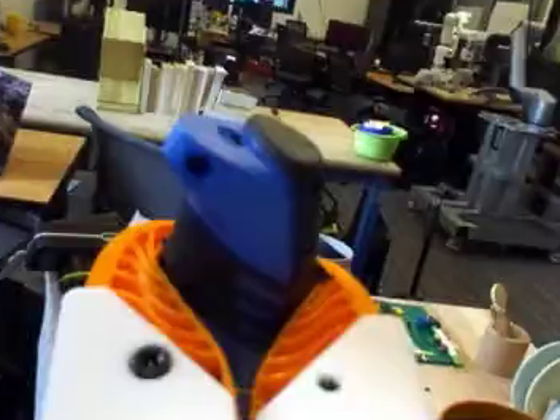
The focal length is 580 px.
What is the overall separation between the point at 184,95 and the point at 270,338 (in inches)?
81.40

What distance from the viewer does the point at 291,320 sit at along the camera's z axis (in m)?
0.17

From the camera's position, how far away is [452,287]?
3380 mm

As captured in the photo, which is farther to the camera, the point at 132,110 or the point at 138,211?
the point at 132,110

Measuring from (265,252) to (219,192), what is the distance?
22 mm

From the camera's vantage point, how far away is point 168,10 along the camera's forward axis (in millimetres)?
4806

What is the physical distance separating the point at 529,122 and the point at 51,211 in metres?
3.39

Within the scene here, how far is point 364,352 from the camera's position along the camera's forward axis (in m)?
0.15

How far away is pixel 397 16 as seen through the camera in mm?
5957

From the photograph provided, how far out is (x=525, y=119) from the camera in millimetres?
3932

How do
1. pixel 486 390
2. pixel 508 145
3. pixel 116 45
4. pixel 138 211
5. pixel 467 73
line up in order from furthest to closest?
1. pixel 467 73
2. pixel 508 145
3. pixel 116 45
4. pixel 138 211
5. pixel 486 390

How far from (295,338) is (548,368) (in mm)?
607

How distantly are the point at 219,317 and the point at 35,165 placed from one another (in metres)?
1.48

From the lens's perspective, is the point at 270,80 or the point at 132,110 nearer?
the point at 132,110

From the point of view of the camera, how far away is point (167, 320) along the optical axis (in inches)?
5.91

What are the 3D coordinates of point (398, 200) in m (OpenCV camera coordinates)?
(0.918, -0.074, 4.606)

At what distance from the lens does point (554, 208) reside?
13.845 ft

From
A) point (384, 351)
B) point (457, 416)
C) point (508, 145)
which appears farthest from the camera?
point (508, 145)

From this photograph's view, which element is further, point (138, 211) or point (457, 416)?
point (138, 211)

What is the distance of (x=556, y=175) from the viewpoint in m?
4.27

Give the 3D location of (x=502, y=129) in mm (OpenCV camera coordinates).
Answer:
(1444, -530, 3916)

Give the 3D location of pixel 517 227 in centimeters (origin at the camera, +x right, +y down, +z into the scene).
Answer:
(155.8, 11.5, 395.6)

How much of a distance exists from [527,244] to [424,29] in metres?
2.40
